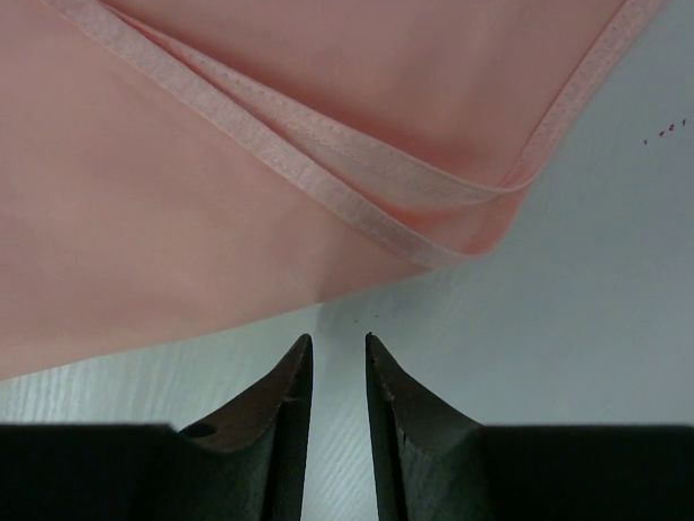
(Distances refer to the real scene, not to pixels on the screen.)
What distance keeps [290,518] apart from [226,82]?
10.8 cm

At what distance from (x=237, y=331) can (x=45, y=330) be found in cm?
6.5

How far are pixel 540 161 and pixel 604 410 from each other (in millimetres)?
126

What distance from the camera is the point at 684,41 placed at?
0.13m

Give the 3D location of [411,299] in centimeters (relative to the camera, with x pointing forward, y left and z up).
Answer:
(15.9, -2.3, -1.4)

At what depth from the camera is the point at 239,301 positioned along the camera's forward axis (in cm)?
15.0

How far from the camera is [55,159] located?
0.12 meters

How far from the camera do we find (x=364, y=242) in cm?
14.5

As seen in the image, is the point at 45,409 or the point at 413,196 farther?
the point at 45,409

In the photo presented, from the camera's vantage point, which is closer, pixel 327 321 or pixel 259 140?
pixel 259 140

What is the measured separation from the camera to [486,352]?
0.17 metres

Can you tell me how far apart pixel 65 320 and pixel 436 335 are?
0.13 metres

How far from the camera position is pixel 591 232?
154 millimetres

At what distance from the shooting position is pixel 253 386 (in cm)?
9.2

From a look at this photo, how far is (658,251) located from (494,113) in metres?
0.09

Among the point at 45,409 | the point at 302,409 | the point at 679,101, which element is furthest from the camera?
the point at 45,409

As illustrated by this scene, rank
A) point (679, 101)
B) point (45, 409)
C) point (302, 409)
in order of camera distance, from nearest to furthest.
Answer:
point (302, 409), point (679, 101), point (45, 409)

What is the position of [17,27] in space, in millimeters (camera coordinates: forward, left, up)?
(111, 84, 59)

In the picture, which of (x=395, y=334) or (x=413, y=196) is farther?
(x=395, y=334)

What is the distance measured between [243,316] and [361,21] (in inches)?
3.93

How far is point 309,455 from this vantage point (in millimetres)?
193

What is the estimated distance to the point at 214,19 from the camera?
11.4 cm

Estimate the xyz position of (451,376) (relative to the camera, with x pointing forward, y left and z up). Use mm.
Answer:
(179, -43, -47)
